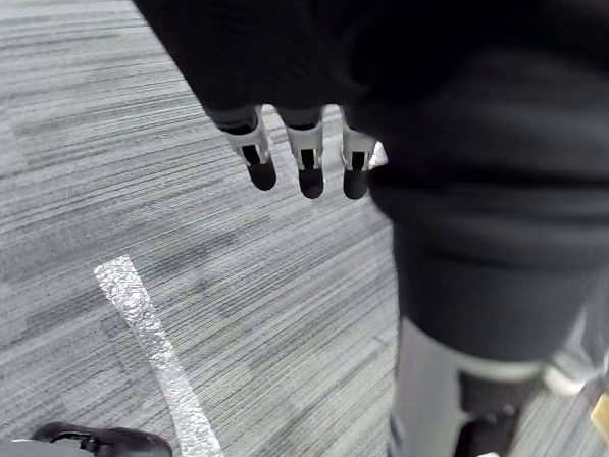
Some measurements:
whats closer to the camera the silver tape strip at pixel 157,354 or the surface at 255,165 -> The surface at 255,165
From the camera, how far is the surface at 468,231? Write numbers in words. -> Six centimetres
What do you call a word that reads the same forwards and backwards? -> It is called a palindrome.
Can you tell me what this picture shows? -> A close-up view from a robot shows a black and grey mechanical hand and arm above a grey streaked floor with a shiny strip on it.
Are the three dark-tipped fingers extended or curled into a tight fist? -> They are extended, pointing down in the picture.
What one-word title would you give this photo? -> Robotics
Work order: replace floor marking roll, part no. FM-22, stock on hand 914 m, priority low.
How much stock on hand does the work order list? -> 914 m
